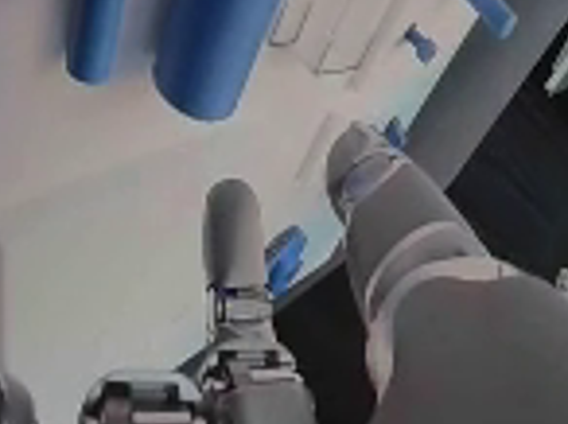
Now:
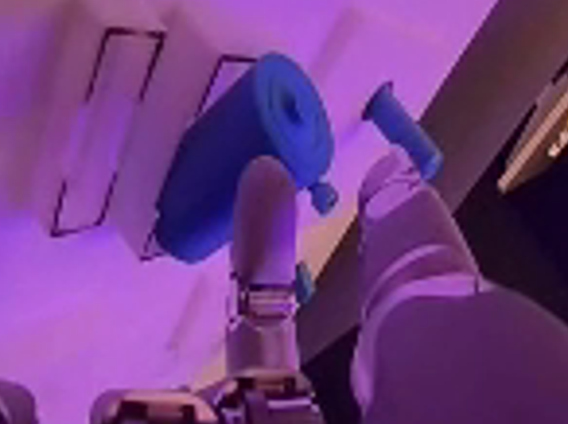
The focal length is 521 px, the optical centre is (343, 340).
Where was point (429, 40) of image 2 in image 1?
out of view
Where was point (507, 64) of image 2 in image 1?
out of view
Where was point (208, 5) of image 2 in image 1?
out of view
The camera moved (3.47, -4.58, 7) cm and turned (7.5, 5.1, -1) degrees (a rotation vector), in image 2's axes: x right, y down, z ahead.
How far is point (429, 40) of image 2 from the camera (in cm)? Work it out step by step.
Match in image 1: out of view, so can't triangulate
Depth by eye ≈ 26.2 cm
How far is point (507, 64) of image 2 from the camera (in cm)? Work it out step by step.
Match in image 1: out of view, so can't triangulate
Depth by eye ≈ 42.9 cm
